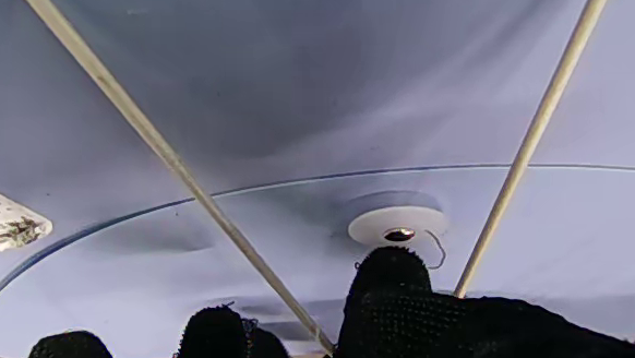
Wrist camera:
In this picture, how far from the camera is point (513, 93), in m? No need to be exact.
Approximately 0.10 metres.
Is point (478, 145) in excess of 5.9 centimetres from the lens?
yes
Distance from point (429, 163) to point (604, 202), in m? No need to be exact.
roughly 0.04 metres
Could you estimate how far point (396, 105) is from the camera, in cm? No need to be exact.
It's about 10 centimetres away.
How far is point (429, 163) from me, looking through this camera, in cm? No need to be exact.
12 centimetres or so.
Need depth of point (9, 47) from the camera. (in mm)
Depth: 87 millimetres.
